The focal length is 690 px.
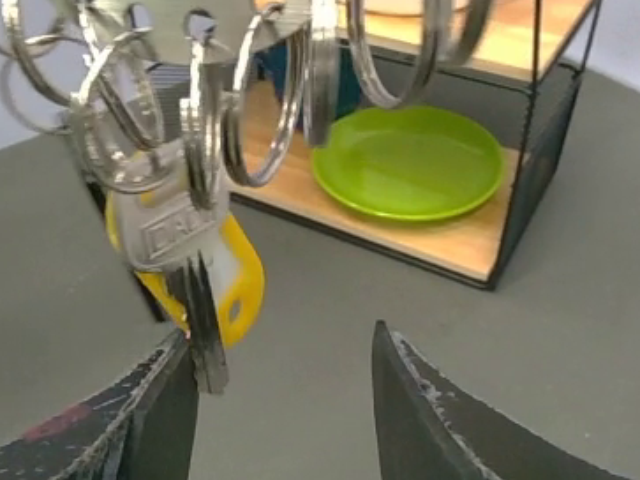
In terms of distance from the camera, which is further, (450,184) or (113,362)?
(450,184)

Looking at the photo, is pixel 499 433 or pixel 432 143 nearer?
pixel 499 433

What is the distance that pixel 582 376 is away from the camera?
43.2 cm

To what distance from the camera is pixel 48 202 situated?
0.568 meters

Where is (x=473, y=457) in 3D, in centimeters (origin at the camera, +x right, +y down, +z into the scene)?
(1.8, 2.6, 8.2)

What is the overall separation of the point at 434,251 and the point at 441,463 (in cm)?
42.0

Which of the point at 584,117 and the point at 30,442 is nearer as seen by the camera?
the point at 30,442

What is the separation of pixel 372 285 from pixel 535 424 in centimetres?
14.5

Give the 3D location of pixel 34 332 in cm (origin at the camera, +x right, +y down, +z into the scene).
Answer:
(-19.5, 6.3, 46.4)

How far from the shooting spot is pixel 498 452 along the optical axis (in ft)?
0.279

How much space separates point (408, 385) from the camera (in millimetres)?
110

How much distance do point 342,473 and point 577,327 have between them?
0.624ft

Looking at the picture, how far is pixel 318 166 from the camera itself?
543mm

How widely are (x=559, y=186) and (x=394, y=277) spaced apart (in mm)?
178

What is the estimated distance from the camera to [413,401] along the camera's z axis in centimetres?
10.2

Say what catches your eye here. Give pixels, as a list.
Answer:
- silver key (163, 235)
- yellow-covered key (237, 288)

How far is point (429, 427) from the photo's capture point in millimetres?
92

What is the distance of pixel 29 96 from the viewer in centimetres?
67.0
